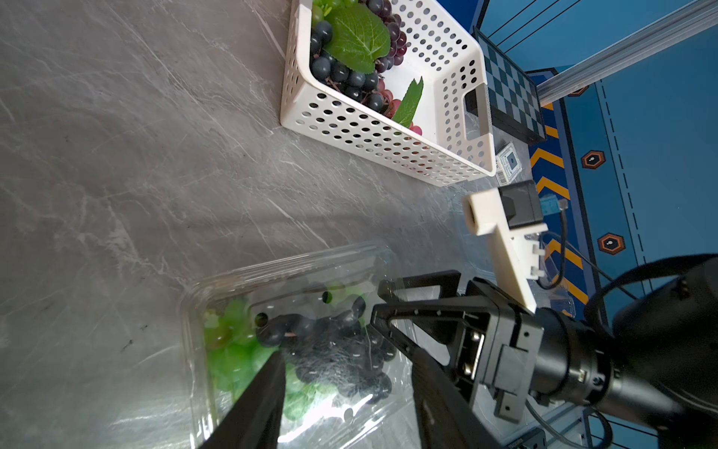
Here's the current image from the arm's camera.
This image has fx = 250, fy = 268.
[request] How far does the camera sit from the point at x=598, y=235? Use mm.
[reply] About 579 mm
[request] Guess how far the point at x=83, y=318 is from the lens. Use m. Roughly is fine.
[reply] About 0.16 m
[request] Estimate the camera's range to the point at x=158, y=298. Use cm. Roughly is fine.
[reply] About 18 cm
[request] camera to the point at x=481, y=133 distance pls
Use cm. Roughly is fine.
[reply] About 36 cm
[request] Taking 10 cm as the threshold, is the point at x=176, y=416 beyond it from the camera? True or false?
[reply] True
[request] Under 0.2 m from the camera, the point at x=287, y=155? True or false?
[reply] False
